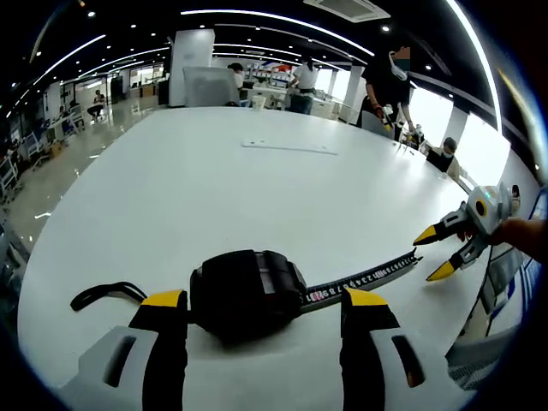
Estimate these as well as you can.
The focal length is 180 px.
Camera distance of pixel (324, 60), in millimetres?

4395

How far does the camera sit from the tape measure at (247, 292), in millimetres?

95

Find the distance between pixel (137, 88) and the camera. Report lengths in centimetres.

318.4

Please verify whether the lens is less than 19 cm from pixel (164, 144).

No

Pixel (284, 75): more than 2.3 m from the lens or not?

Yes

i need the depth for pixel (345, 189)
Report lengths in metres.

0.372

